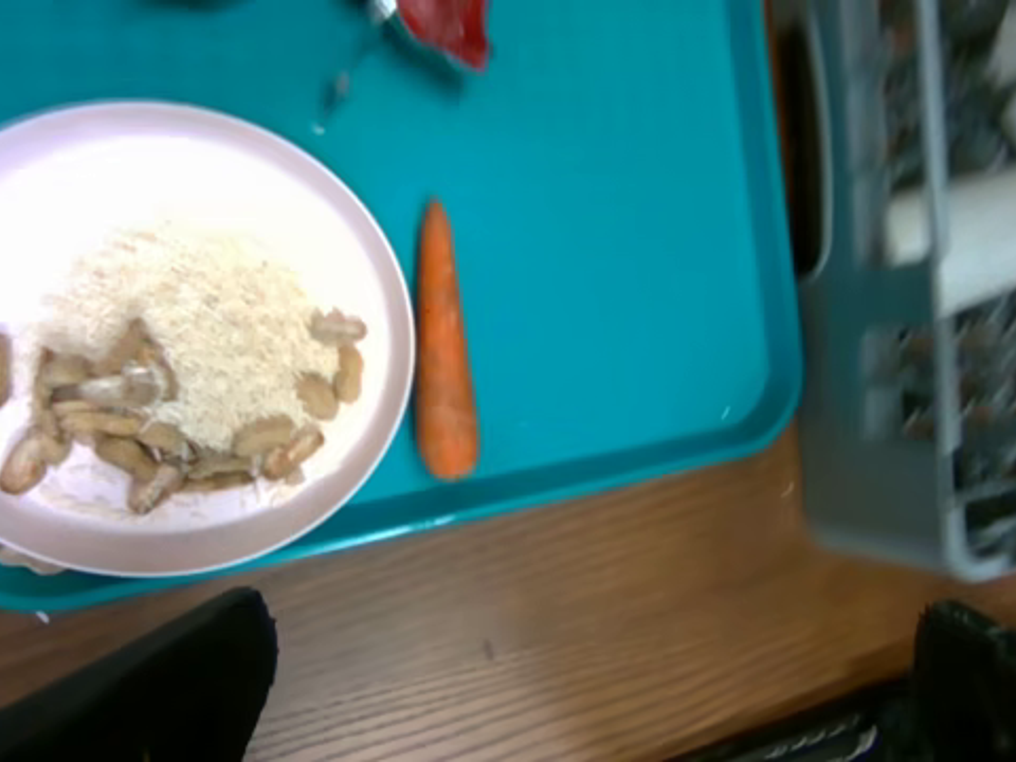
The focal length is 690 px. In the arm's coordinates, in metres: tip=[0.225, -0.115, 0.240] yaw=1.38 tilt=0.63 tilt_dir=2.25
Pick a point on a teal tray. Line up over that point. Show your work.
Teal tray: at (591, 151)
Going straight down, the gripper lands at: (371, 462)
Offset right in the image ≈ 0.114 m
Offset up in the image ≈ 0.160 m
Image right, in the arm's axes = (cos(yaw), sin(yaw)) = (cos(1.38), sin(1.38)) = (0.190, 0.982)
Image up, in the arm's axes = (-sin(yaw), cos(yaw)) = (-0.982, 0.190)
Move = offset right × image right + offset up × image up = 0.114 × (0.190, 0.982) + 0.160 × (-0.982, 0.190) = (-0.135, 0.142) m
New position = tip + move = (0.225, -0.115) + (-0.135, 0.142) = (0.090, 0.027) m
Distance to move = √((-0.135)² + 0.142²) = 0.196 m
Lined up before the move (within 0.02 m)? 0.196 ≥ 0.02, so no
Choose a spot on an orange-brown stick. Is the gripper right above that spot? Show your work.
Orange-brown stick: at (447, 409)
Going straight down, the gripper lands at: (371, 462)
Offset right in the image ≈ 0.032 m
Offset up in the image ≈ 0.024 m
Image right, in the arm's axes = (cos(yaw), sin(yaw)) = (cos(1.38), sin(1.38)) = (0.190, 0.982)
Image up, in the arm's axes = (-sin(yaw), cos(yaw)) = (-0.982, 0.190)
Move = offset right × image right + offset up × image up = 0.032 × (0.190, 0.982) + 0.024 × (-0.982, 0.190) = (-0.017, 0.036) m
New position = tip + move = (0.225, -0.115) + (-0.017, 0.036) = (0.208, -0.079) m
Distance to move = √((-0.017)² + 0.036²) = 0.040 m
Lined up (within 0.02 m)? 0.040 ≥ 0.02, so no
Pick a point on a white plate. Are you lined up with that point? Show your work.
White plate: at (102, 168)
Going straight down, the gripper lands at: (371, 462)
Offset right in the image ≈ -0.102 m
Offset up in the image ≈ 0.119 m
Image right, in the arm's axes = (cos(yaw), sin(yaw)) = (cos(1.38), sin(1.38)) = (0.190, 0.982)
Image up, in the arm's axes = (-sin(yaw), cos(yaw)) = (-0.982, 0.190)
Move = offset right × image right + offset up × image up = -0.102 × (0.190, 0.982) + 0.119 × (-0.982, 0.190) = (-0.136, -0.078) m
New position = tip + move = (0.225, -0.115) + (-0.136, -0.078) = (0.089, -0.193) m
Distance to move = √((-0.136)² + (-0.078)²) = 0.157 m
Lined up (within 0.02 m)? 0.157 ≥ 0.02, so no
